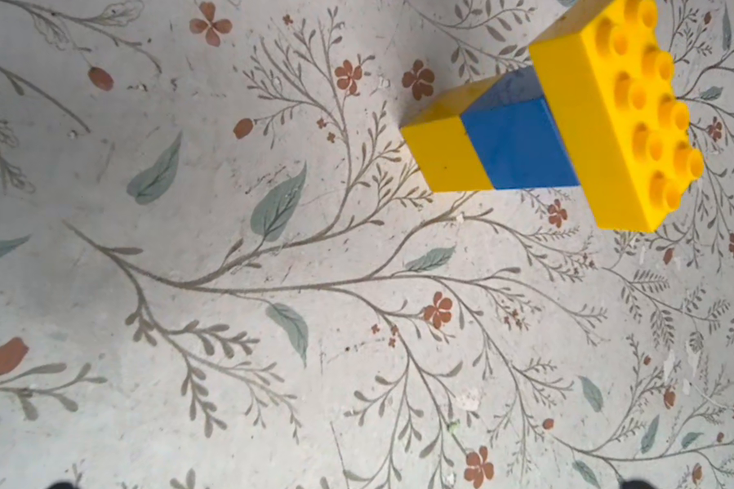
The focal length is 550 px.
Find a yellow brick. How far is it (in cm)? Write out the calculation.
Position in the image: (604, 66)
Edges: (560, 133), (674, 96)
Size in the image = sqrt((674 - 560)**2 + (133 - 96)**2) = 120 px
True size ~ 3.5 cm
Depth = focal length * true size / size in the image = 550 * 3.5 / 120 = 16.0 cm
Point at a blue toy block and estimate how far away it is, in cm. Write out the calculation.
Position in the image: (512, 131)
Edges: (494, 84), (534, 187)
Size in the image = sqrt((534 - 494)**2 + (187 - 84)**2) = 110 px
True size ~ 3.7 cm
Depth = focal length * true size / size in the image = 550 * 3.7 / 110 = 18.5 cm
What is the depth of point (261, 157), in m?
0.20
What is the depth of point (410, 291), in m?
0.24
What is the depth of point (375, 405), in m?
0.23
